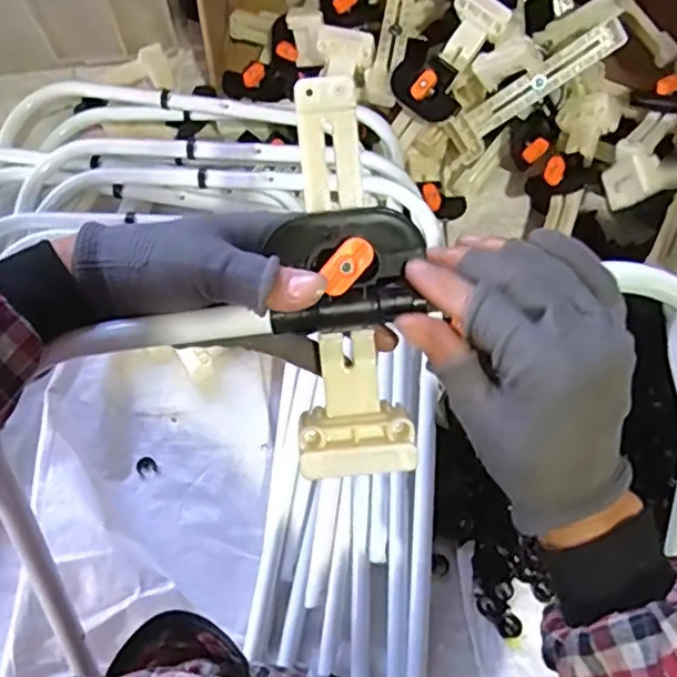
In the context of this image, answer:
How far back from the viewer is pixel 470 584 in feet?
1.98

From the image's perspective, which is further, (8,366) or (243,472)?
(243,472)

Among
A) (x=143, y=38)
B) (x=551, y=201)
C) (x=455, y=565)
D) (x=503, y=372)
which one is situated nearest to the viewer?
(x=503, y=372)

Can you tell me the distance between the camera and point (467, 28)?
2.294 feet

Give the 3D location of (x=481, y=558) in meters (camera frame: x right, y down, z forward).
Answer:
(0.132, 0.203, 0.613)

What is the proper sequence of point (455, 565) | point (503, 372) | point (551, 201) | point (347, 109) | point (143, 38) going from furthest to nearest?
point (143, 38) → point (551, 201) → point (455, 565) → point (347, 109) → point (503, 372)

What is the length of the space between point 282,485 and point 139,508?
0.502ft

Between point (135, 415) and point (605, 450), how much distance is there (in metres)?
0.50

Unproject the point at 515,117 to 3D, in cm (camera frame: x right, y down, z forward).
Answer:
(19.5, -24.4, 73.0)

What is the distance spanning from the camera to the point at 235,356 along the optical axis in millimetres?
701

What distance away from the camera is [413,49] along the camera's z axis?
74.8cm

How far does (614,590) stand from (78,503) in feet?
1.49

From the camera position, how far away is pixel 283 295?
0.30m

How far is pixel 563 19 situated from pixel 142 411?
62.3 centimetres

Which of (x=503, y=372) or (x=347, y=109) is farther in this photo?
(x=347, y=109)

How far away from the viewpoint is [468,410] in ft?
1.00

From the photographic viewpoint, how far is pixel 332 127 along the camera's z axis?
1.092ft

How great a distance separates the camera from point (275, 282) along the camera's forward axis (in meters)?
0.30

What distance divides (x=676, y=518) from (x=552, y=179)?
0.41 meters

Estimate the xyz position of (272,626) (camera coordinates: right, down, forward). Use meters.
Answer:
(-0.057, 0.250, 0.577)

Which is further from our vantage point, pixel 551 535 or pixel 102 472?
pixel 102 472

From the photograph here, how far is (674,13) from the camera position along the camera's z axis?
0.86 metres

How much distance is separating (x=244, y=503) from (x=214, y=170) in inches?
13.11
